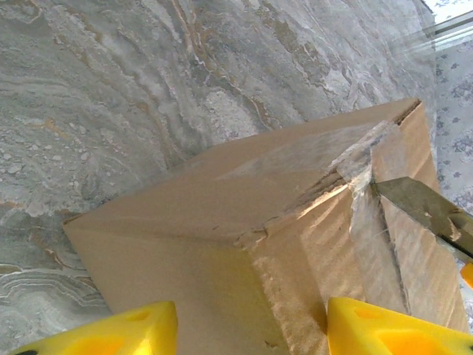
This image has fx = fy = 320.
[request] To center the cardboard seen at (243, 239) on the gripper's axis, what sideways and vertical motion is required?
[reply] Left 0.2 cm, up 3.0 cm
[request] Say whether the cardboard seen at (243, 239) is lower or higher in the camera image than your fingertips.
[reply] Higher
